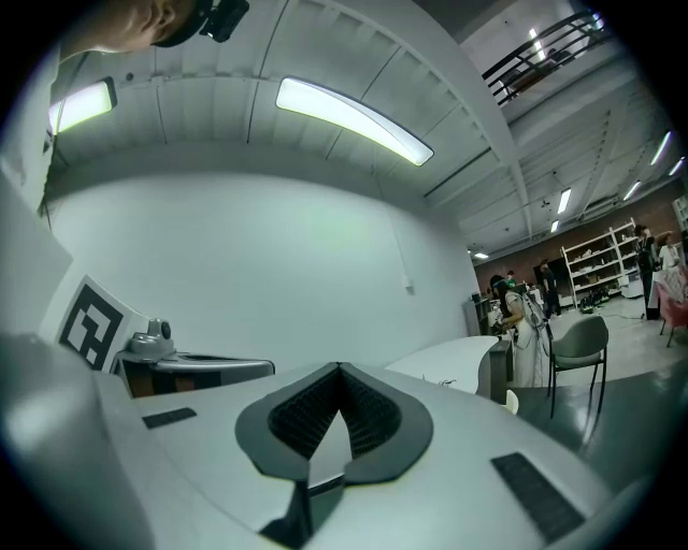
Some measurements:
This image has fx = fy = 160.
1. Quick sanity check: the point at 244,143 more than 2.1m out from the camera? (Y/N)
N
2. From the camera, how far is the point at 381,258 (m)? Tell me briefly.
From the lens, the point at 381,258 is about 1.256m away.
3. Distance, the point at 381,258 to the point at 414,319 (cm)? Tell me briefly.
Going straight from the point at 381,258 to the point at 414,319 covers 57.9cm.
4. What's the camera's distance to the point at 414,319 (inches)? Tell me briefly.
Relative to the camera, the point at 414,319 sits at a depth of 50.2in.
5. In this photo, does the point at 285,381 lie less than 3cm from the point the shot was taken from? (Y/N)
N
